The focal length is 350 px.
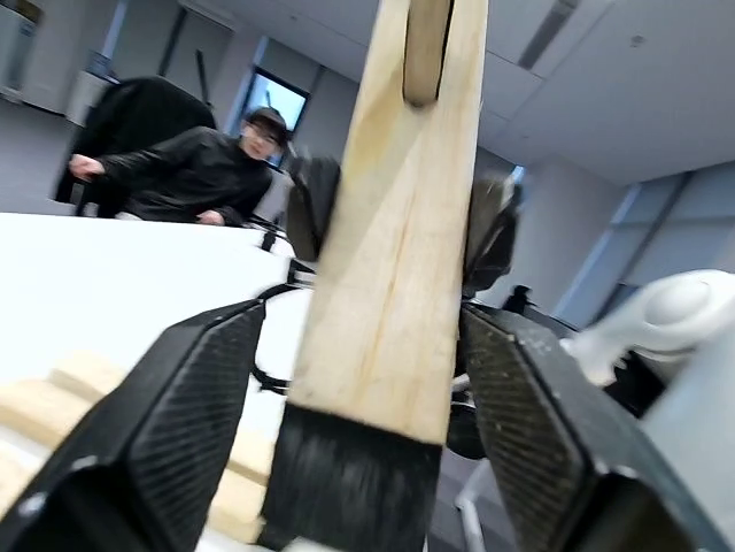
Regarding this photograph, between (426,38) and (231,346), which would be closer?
(231,346)

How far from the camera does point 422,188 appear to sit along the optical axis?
10.2cm

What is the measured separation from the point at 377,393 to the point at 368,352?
12 millimetres

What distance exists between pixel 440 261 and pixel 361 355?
0.04 m

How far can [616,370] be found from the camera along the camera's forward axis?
0.909 ft

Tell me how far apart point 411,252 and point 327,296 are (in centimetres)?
2.9

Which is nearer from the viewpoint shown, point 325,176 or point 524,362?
point 524,362

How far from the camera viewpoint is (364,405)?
99mm

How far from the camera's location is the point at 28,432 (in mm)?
245

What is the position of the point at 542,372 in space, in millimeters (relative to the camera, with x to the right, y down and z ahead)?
(31, 14, 61)

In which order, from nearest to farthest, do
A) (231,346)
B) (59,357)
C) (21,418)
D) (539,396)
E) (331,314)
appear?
(539,396), (231,346), (331,314), (21,418), (59,357)

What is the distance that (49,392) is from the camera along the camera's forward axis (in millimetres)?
270

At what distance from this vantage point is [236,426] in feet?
0.27

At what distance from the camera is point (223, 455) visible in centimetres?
7.6

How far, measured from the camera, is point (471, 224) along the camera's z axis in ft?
0.36

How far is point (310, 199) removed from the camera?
10.8 cm

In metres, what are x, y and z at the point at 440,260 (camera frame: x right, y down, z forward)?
(0.023, -0.010, 0.106)

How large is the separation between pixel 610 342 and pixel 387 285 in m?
0.27

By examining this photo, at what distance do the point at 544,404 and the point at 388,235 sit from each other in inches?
2.41

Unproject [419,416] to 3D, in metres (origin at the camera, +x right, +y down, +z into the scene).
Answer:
(0.015, 0.034, 0.097)

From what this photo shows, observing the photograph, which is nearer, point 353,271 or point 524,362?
point 524,362

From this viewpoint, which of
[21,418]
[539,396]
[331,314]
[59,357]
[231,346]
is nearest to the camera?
[539,396]
